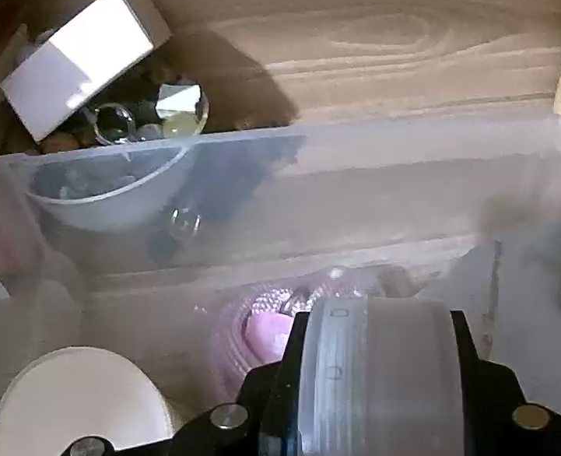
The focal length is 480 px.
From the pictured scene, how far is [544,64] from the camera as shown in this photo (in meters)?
0.299

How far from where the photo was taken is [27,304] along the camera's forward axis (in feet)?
0.572

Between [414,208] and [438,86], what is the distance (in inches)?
5.04

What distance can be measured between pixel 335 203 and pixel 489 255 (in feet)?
0.255

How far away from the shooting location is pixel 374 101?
0.302 metres

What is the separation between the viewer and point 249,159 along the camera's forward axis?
0.605 ft

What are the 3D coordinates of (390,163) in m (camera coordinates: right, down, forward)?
(0.046, -0.027, 0.194)

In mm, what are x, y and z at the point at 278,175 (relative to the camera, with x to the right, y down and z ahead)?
(-1, -21, 193)

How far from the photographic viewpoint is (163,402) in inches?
4.42

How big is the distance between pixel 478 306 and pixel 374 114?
7.74 inches

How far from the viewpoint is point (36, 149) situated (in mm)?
198

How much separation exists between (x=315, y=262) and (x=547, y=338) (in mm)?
122

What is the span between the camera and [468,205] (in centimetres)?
22.0

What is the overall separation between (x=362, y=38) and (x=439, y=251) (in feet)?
0.451

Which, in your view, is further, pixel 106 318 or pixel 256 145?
pixel 106 318

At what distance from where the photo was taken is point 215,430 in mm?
78

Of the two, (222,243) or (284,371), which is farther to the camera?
(222,243)

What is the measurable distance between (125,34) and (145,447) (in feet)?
0.514

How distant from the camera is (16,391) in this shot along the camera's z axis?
0.362ft

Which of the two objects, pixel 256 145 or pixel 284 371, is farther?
pixel 256 145

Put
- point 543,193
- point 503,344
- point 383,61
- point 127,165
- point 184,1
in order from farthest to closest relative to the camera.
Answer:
point 383,61 → point 184,1 → point 543,193 → point 127,165 → point 503,344

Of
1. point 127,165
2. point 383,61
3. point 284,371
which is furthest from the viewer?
point 383,61

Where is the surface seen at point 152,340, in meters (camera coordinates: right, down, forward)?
(-0.057, 0.048, 0.200)
